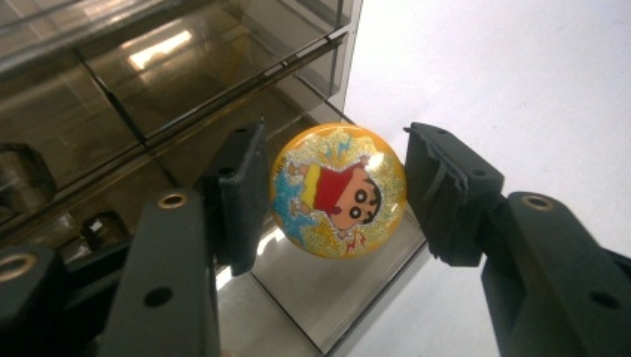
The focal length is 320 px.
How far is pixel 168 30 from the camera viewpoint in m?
0.071

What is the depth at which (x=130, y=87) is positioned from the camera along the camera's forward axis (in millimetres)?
72

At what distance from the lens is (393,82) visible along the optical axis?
0.642 ft

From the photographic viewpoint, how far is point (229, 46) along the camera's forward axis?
85mm

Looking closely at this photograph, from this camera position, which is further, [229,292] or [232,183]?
[229,292]

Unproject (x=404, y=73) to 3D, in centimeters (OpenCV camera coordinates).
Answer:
(5.6, -6.5, 19.9)

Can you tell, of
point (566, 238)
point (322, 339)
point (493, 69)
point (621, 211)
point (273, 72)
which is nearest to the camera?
point (566, 238)

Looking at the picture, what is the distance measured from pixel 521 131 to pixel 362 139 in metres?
0.129

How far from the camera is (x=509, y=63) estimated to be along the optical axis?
8.21 inches

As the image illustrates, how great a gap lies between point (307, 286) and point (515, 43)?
0.214m

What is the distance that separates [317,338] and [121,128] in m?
0.103

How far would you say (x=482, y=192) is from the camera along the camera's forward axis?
0.079 meters

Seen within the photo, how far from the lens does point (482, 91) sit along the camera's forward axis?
195 millimetres

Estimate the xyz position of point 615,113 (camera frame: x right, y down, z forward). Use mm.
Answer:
(181, -39, 192)

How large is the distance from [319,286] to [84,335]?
3.52 inches

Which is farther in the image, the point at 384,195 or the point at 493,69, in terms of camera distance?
the point at 493,69

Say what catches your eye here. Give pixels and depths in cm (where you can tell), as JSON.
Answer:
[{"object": "round yellow badge", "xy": [338, 191], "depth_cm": 10.2}, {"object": "smoky transparent drawer box", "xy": [149, 82]}]

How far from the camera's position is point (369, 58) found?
205 millimetres
